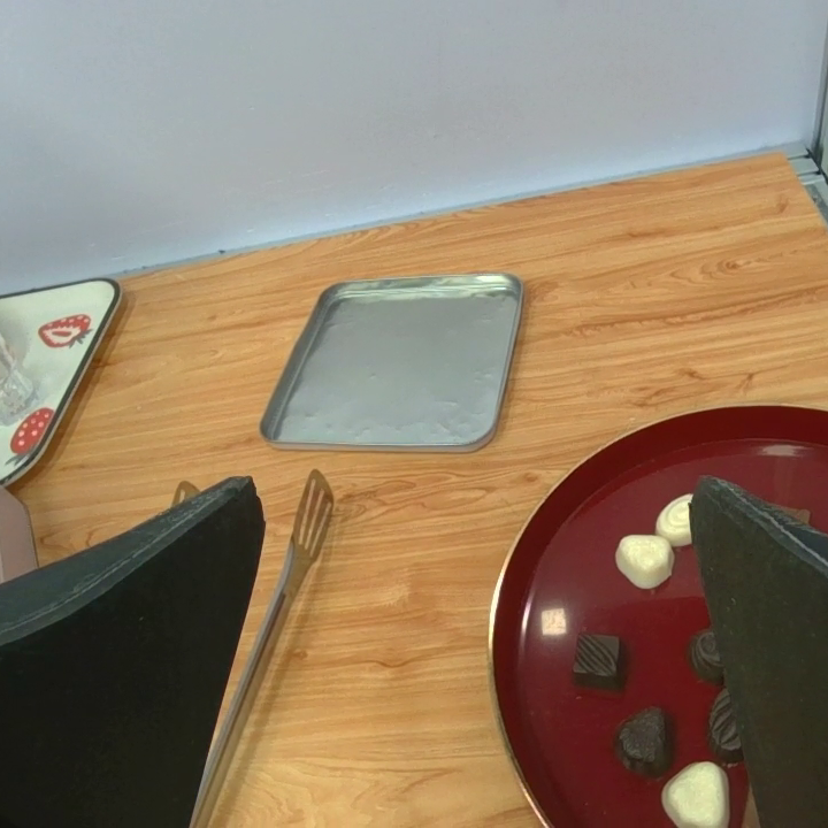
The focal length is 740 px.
1. If this picture were projected onto a translucent screen, which side would the chocolate seen at (642, 740) be on for someone watching from behind it: right or left?
left
2. If a list named the chocolate seen at (642, 740) as the bulky one and the metal tray seen at (391, 386) as the compact one, would the list contain an error?
yes
3. If claim one is that the chocolate seen at (642, 740) is narrower than the metal tray seen at (391, 386) and claim two is that the chocolate seen at (642, 740) is wider than the metal tray seen at (391, 386), which is mistaken, claim two or claim one?
claim two
